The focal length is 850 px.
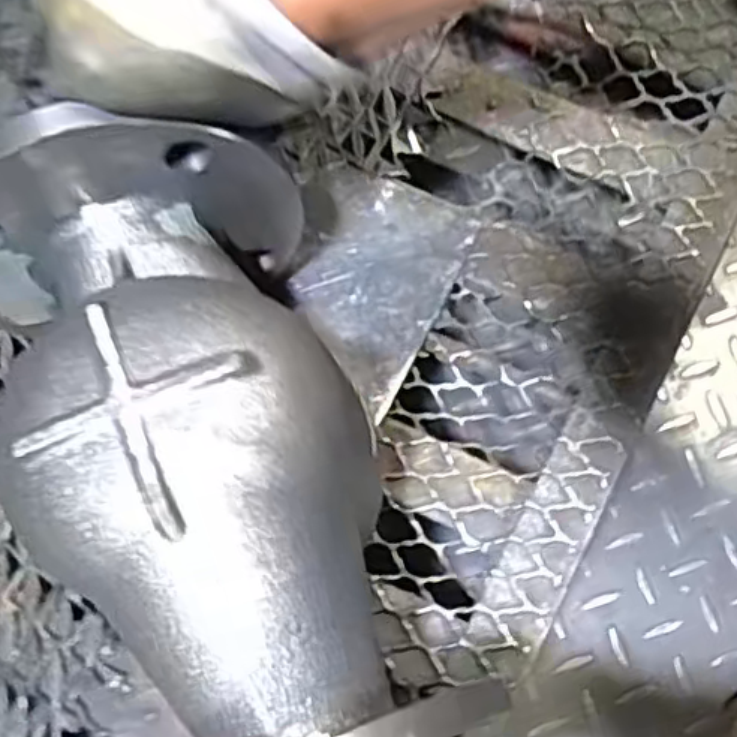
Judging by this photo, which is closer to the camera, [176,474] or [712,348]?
[176,474]

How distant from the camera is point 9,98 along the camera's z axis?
0.710 meters

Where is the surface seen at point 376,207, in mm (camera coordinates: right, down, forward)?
(9, -89, 509)

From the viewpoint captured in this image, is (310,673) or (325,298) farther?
(325,298)

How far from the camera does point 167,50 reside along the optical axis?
13.57 inches

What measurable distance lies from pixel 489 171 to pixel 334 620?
38.7cm

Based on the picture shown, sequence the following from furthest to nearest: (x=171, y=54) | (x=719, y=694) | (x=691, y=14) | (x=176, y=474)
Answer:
(x=691, y=14) > (x=719, y=694) > (x=171, y=54) > (x=176, y=474)

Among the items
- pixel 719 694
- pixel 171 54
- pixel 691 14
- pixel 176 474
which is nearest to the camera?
pixel 176 474

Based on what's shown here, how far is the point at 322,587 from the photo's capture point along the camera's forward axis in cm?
31.6

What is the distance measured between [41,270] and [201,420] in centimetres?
15.3

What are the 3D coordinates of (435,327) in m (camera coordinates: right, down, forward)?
(0.039, -0.021, 0.485)

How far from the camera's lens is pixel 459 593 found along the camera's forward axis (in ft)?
1.397

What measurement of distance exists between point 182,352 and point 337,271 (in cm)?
19.5

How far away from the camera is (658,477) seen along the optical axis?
51.7 centimetres

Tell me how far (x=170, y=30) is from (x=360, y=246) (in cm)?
18.2

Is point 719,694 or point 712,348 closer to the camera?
point 719,694

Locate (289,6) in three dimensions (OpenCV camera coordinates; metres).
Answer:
(-0.024, -0.127, 0.336)

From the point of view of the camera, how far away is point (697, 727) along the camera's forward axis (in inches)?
17.97

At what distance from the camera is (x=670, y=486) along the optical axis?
513mm

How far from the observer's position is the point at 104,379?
319mm

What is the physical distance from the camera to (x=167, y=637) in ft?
1.008

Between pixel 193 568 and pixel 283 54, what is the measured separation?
190 mm

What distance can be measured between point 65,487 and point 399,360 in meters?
0.208
